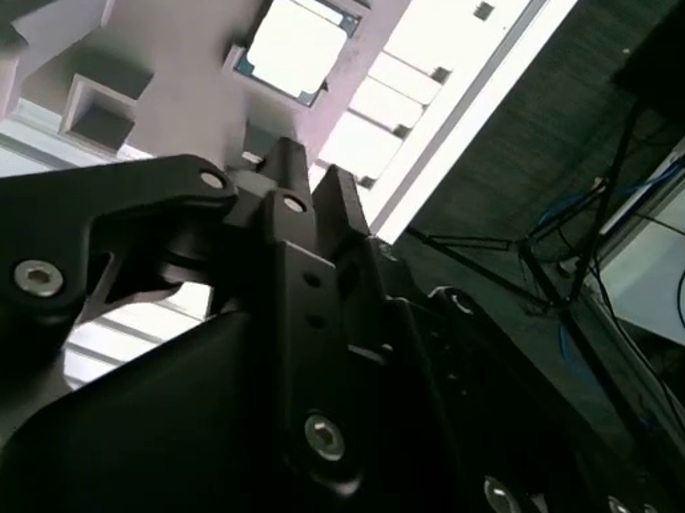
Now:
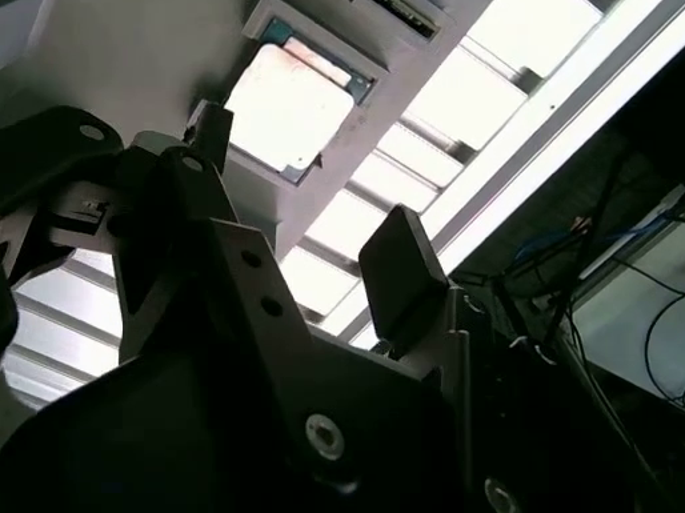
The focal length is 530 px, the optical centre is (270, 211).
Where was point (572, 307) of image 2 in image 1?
[598, 265]
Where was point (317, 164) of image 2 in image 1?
[324, 89]
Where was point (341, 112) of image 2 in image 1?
[338, 45]
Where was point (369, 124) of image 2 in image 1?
[361, 54]
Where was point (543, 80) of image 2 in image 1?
[494, 8]
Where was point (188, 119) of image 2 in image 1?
[222, 64]
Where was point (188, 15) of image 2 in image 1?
out of view
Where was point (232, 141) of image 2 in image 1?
[258, 78]
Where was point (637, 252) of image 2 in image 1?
[658, 205]
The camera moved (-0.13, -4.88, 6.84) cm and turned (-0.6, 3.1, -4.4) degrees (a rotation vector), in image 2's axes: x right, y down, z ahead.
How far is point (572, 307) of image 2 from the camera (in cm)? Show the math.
In image 1: (598, 265)
Lens distortion: small
Without the rotation = (598, 265) rotated by (0.6, -3.1, 4.4) degrees = (555, 281)
Parallax in y = 281 - 307 = -26 px
Pixels from centre = 281 - 211 = 70 px
Depth = (focal length × move down - pixels from centre × move ahead) / parallax = (530 × (-4.88) - 70 × 6.84) / (-26) = (-2586.4 - 478.8) / (-26) = -3065.2 / (-26) = 117.9 cm
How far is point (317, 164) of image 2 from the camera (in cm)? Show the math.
In image 1: (324, 89)
Lens distortion: small
Without the rotation = (324, 89) rotated by (0.6, -3.1, 4.4) degrees = (305, 87)
Parallax in y = 87 - 164 = -77 px
Pixels from centre = 87 - 211 = -124 px
Depth = (focal length × move down - pixels from centre × move ahead) / parallax = (530 × (-4.88) - (-124) × 6.84) / (-77) = (-2586.4 - (-848.16)) / (-77) = -1738.24 / (-77) = 22.6 cm
